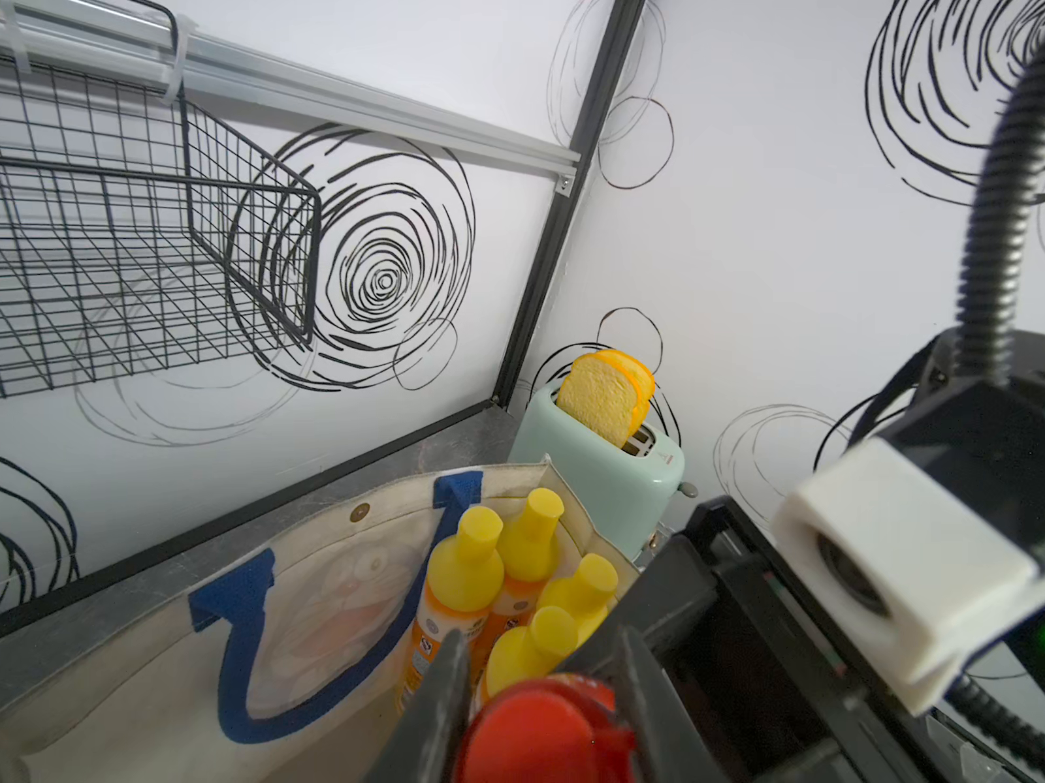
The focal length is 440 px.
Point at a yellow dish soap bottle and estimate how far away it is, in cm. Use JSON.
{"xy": [463, 569], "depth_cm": 29.2}
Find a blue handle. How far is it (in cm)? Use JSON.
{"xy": [232, 596], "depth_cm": 21.5}
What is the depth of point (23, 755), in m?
0.16
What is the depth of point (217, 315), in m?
0.41
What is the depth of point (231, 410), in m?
0.47
